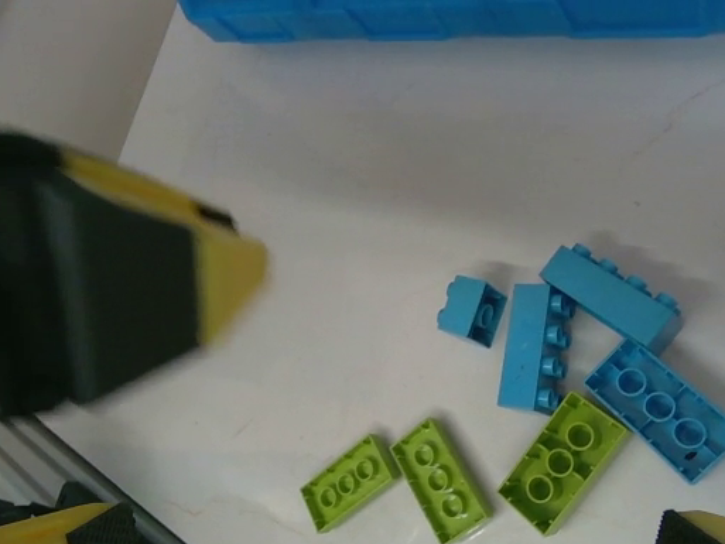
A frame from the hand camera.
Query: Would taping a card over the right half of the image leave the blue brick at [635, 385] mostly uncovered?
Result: No
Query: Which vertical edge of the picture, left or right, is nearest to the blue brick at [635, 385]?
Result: Right
